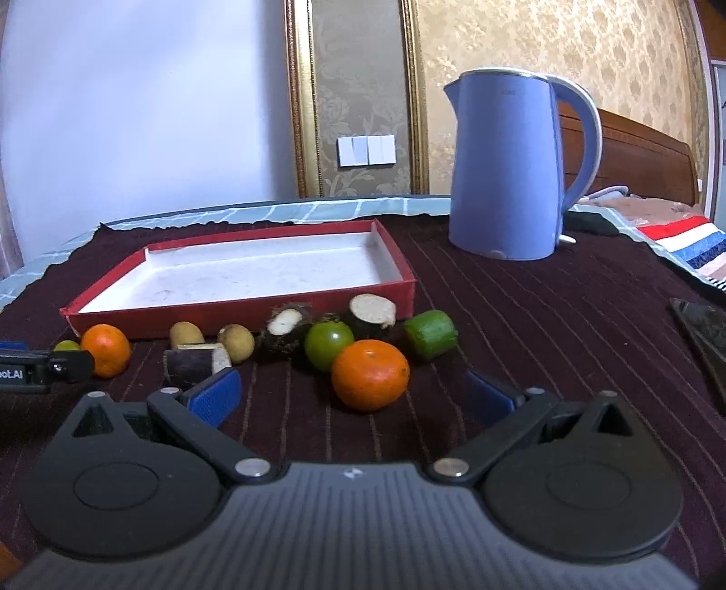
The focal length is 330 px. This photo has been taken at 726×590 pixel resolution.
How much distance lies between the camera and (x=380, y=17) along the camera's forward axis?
2.577 ft

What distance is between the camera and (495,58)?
3.025 ft

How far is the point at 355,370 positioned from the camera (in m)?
0.173

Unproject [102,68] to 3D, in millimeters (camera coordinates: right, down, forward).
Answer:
(-871, -764, 744)

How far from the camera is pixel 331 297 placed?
241 mm

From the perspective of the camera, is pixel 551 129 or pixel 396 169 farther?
pixel 396 169

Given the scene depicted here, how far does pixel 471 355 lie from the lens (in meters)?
0.214

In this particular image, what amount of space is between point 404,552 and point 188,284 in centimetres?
36.9

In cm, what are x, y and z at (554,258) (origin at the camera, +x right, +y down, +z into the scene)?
(24.5, -3.5, 35.8)

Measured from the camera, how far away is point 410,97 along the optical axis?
0.897m

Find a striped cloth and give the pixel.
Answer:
(685, 241)

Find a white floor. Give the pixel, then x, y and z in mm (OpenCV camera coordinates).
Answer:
[240,274], at (-124, -14, 364)

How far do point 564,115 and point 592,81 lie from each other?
14.67 inches

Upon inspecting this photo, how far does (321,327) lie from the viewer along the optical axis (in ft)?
0.681

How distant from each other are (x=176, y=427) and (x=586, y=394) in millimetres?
208

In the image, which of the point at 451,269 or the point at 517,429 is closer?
the point at 517,429

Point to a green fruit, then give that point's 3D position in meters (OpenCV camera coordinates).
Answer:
[328,343], at (-0.015, 0.033, 0.201)

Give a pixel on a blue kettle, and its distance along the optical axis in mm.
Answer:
[513, 164], 329 mm

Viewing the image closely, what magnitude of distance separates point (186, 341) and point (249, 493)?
0.654 ft

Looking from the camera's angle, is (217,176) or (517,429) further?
(217,176)

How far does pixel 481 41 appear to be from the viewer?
89.1 cm
